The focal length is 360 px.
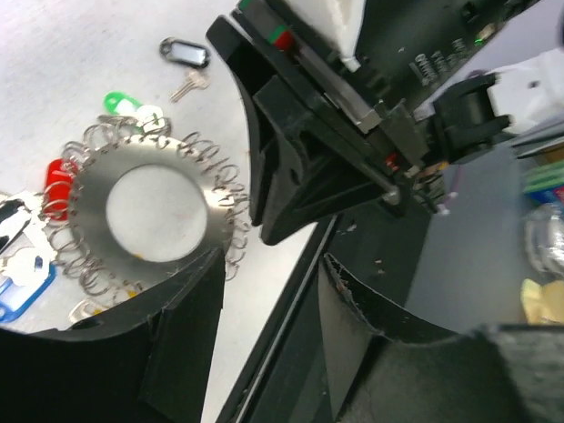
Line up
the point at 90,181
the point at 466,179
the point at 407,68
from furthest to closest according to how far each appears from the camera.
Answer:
the point at 466,179, the point at 90,181, the point at 407,68

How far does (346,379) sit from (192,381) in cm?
4.6

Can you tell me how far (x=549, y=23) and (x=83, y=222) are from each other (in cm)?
72.0

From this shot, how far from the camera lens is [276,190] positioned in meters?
0.176

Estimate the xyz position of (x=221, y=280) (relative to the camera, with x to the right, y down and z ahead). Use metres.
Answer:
(-0.024, 0.028, 0.142)

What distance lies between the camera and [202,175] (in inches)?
13.24

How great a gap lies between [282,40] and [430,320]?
0.445 metres

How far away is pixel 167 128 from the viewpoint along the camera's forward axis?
1.079 feet

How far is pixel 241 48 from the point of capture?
130 mm

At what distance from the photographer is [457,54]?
13.1 centimetres

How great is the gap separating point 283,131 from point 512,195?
0.696m

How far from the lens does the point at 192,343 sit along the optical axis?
0.328 feet

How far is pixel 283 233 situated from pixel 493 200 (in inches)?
22.08

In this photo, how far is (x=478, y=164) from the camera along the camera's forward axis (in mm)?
625

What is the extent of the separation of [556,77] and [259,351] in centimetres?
39.7

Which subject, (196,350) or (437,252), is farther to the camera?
(437,252)

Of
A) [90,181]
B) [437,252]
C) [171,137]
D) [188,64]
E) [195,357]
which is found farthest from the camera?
[437,252]

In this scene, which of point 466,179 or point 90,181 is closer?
point 90,181

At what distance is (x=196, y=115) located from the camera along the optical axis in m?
0.349

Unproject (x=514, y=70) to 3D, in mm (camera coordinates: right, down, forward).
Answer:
(249, -151, 381)

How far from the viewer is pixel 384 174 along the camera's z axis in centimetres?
16.0

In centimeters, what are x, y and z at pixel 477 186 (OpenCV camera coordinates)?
(33.1, -4.3, 60.4)

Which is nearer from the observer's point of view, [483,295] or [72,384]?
[72,384]
